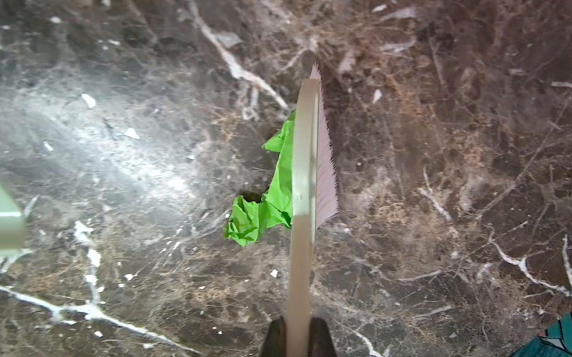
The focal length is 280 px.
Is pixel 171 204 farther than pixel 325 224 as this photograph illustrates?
No

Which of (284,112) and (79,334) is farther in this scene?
(79,334)

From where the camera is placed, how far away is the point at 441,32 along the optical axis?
0.182m

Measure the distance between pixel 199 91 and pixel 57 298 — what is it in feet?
0.636

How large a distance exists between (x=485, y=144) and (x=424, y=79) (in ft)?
0.253

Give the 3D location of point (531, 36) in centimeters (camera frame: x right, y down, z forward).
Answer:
(16.9, -9.1, 18.9)

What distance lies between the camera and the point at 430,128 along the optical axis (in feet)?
0.684

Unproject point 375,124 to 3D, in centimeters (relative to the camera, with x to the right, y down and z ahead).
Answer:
(6.5, -3.6, 20.2)

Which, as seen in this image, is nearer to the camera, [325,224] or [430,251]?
[325,224]

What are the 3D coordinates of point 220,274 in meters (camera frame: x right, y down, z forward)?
(-0.054, 0.075, 0.240)

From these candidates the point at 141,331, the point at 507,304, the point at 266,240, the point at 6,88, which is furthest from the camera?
the point at 507,304

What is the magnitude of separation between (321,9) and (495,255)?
0.870ft

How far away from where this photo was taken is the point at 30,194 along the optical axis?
0.195 metres

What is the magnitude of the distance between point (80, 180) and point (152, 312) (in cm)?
12.1

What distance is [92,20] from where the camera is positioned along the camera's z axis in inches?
6.25

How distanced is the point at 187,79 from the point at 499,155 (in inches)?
9.49

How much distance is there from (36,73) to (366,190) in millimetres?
224

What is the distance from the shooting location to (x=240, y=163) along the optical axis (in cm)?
20.3

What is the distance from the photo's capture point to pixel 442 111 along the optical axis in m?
0.204

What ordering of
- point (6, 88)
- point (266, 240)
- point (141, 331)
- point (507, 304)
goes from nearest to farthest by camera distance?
point (6, 88)
point (266, 240)
point (141, 331)
point (507, 304)

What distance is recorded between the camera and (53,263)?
0.218m

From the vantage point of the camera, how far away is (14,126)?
17.6 cm

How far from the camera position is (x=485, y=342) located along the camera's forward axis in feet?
1.071
